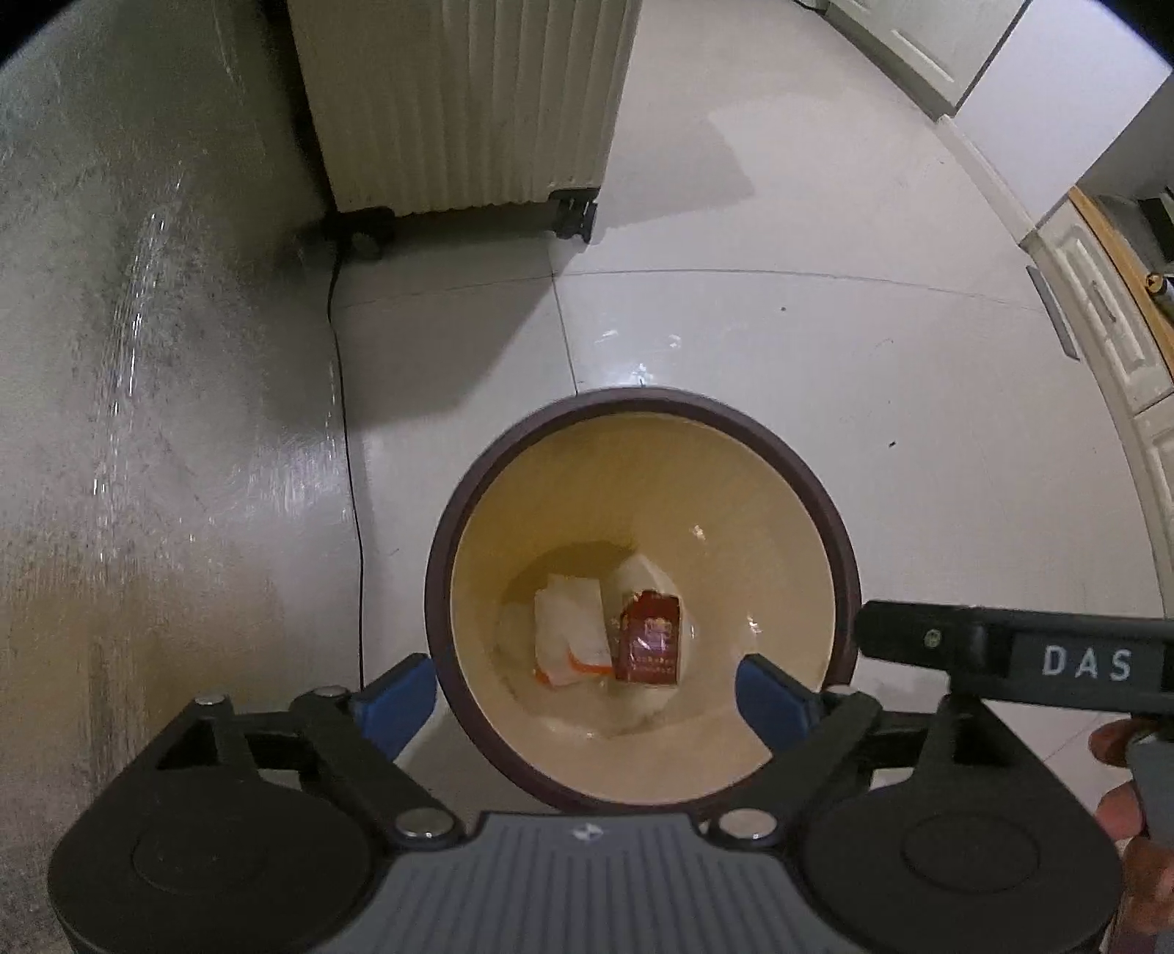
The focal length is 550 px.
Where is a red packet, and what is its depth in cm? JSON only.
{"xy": [650, 639], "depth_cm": 50.6}
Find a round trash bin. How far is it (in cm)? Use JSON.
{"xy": [470, 514], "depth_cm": 29.1}
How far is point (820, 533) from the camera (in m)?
0.318
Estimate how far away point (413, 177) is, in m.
0.519
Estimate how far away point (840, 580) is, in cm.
30.7
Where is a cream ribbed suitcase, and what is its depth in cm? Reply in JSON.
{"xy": [463, 96], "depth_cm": 42.4}
